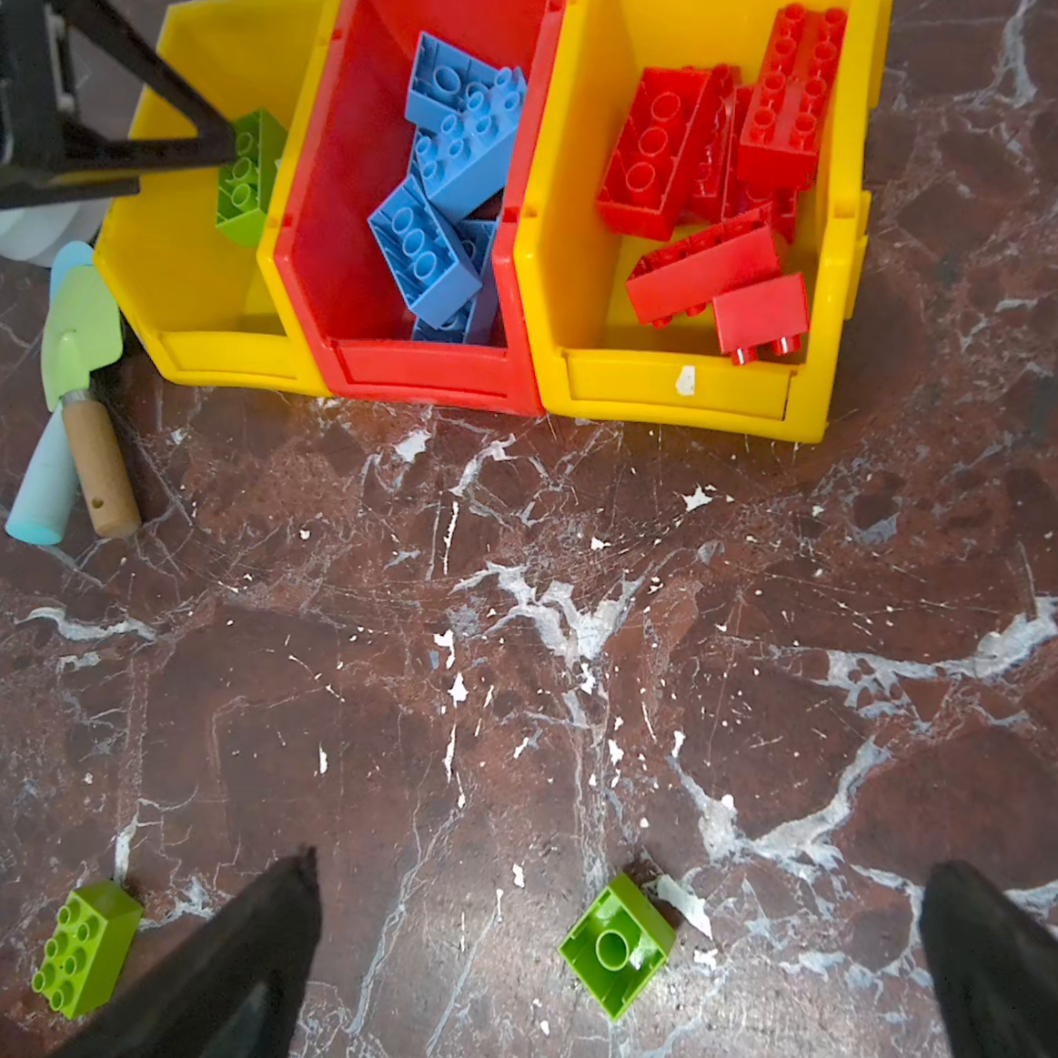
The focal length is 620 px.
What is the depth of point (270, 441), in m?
0.361
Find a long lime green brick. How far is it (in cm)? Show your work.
Location: (85, 948)
Edges: (53, 935), (124, 963)
Size in the image = sqrt((124 - 53)^2 + (963 - 935)^2) = 76 px
Physical size: about 3.7 cm
Depth = focal length * physical size / size in the image = 620 * 3.7 / 76 = 30.2 cm
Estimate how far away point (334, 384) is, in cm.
30.7
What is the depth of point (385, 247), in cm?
29.7
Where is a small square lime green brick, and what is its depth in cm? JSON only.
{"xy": [618, 948], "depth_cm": 23.9}
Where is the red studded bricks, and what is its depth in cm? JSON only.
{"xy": [704, 156], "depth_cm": 27.4}
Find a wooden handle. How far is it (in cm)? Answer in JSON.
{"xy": [100, 466], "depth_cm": 36.8}
